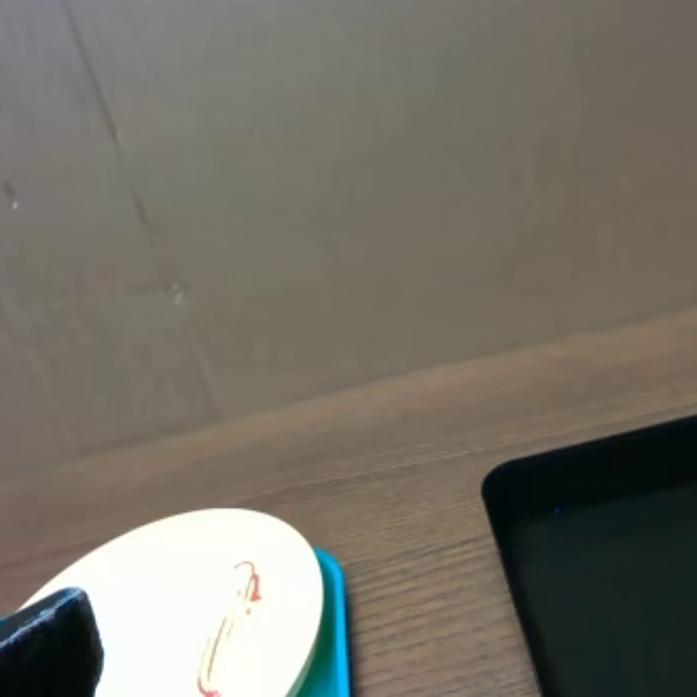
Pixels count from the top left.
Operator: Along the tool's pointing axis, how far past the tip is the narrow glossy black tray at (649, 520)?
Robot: 9.5 inches
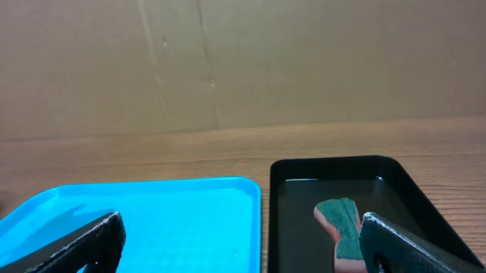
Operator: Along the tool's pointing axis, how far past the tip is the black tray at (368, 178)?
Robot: 9.9 inches
